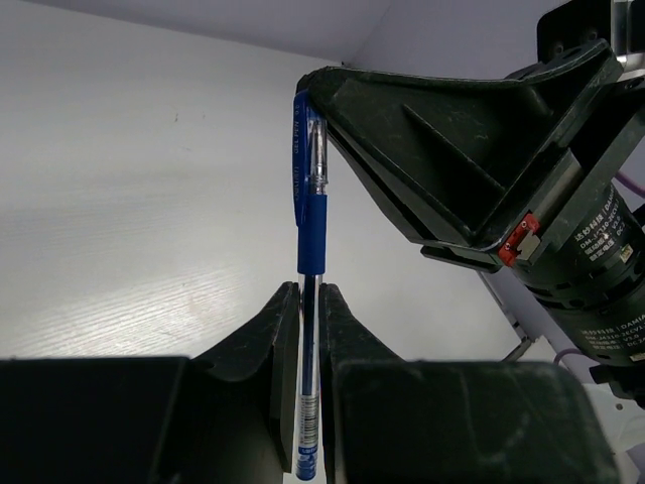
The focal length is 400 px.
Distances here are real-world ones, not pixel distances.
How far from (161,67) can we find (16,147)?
0.26 meters

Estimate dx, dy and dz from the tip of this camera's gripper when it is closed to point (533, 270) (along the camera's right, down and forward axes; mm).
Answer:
(102, -6, 31)

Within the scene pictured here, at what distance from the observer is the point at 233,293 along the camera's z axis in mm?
441

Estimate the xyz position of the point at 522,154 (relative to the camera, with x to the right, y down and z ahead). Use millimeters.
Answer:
(75, -35, 148)

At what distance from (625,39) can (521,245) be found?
125mm

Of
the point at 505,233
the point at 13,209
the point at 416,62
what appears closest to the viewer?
the point at 505,233

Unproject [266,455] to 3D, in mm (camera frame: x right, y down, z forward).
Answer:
(-10, 37, 69)

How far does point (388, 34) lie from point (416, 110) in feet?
2.77

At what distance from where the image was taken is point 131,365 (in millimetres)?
34

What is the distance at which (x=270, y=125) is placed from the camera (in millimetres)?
642

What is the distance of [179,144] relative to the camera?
1.689ft

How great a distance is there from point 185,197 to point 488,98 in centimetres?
39.9

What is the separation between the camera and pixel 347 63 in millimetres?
948

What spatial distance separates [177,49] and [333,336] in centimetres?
66.6

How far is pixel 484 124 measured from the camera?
15.1cm

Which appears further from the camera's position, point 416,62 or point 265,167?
point 416,62

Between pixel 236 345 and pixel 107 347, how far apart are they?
0.32 meters

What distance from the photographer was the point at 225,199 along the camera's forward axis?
507 millimetres

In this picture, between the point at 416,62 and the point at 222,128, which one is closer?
the point at 222,128

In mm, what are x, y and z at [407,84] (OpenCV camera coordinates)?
(30, -59, 141)

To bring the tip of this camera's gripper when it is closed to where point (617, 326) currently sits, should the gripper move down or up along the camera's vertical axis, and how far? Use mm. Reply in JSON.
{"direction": "down", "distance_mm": 21}

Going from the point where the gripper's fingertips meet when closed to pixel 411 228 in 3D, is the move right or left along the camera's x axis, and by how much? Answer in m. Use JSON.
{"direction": "right", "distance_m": 0.043}

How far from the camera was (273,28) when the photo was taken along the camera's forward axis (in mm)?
761

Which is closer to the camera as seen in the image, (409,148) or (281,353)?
(281,353)

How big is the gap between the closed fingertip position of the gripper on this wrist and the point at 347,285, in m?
0.40

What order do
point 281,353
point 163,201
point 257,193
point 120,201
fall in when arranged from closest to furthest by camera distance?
point 281,353
point 120,201
point 163,201
point 257,193

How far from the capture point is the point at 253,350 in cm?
8.4
